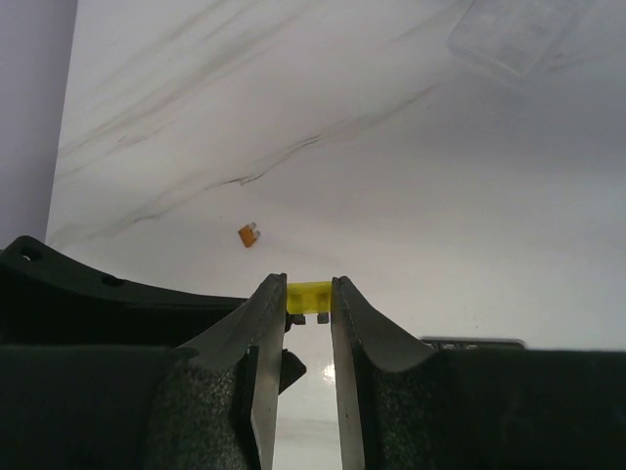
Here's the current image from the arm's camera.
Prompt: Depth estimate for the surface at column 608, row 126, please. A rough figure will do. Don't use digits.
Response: two hundred eighteen millimetres

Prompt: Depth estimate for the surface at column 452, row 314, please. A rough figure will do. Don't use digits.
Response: two hundred sixty-four millimetres

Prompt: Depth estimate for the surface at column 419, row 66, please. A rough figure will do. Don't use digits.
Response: two hundred seventy-six millimetres

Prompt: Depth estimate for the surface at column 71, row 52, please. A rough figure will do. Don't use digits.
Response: five hundred forty-eight millimetres

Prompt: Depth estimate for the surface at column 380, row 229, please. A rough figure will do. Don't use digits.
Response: two hundred ninety-three millimetres

